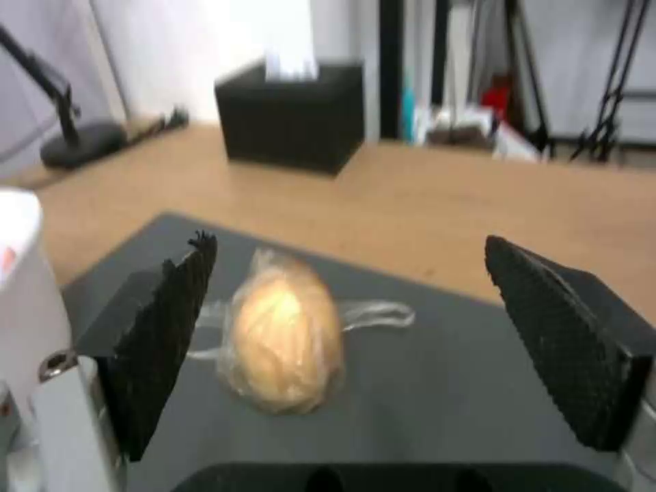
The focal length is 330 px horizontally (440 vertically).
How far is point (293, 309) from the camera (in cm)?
20.4
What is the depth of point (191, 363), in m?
0.241
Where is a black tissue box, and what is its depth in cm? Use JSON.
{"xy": [306, 125], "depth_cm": 43.1}
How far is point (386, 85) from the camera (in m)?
0.631
